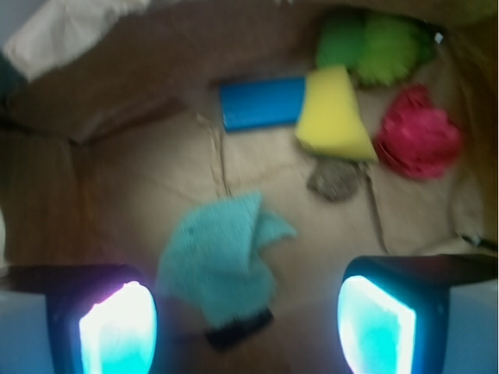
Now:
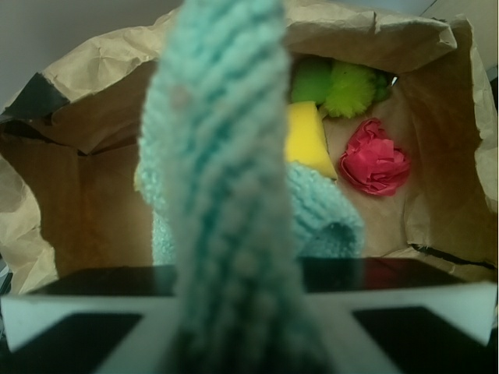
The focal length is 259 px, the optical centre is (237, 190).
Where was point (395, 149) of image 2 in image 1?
[448, 121]
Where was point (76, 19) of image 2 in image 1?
out of view
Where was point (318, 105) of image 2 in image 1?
[349, 70]
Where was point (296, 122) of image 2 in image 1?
[323, 93]
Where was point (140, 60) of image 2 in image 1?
[116, 12]
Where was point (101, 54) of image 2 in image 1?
[68, 12]
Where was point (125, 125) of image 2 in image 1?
[123, 106]
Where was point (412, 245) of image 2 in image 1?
[459, 235]
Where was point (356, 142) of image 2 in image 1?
[396, 115]
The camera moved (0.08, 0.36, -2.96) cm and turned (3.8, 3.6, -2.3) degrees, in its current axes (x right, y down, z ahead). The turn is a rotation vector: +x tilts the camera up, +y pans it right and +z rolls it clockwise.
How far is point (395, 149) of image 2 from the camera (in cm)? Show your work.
Same point in image 1: (448, 121)
Lens distortion: too large to triangulate
Depth: about 17.9 cm
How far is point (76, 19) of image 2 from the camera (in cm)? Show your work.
Same point in image 1: out of view, so can't triangulate
Depth: about 16.7 cm
